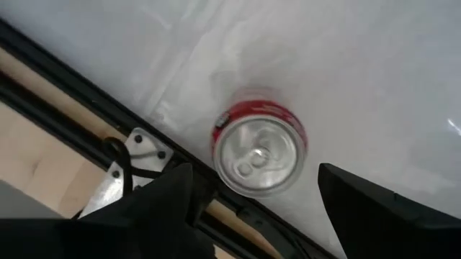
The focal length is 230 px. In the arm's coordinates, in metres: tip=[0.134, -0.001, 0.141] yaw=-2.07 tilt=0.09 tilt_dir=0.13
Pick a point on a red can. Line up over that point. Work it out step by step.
Red can: at (259, 148)
Going straight down, the gripper lands at: (250, 126)
Gap right in the image ≈ 0.008 m
Gap up in the image ≈ -0.019 m
Image right, in the arm's axes = (cos(yaw), sin(yaw)) = (cos(-2.07), sin(-2.07)) = (-0.479, -0.878)
Image up, in the arm's axes = (-sin(yaw), cos(yaw)) = (0.878, -0.479)
Move = gap right × image right + gap up × image up = 0.008 × (-0.479, -0.878) + (-0.019) × (0.878, -0.479) = (-0.021, 0.002) m
Goal = tip + move = (0.134, -0.001) + (-0.021, 0.002) = (0.113, 0.001) m
Length of the move = √((-0.021)² + 0.002²) = 0.021 m
Lined up before the move (within 0.02 m)? 0.021 ≥ 0.02, so no
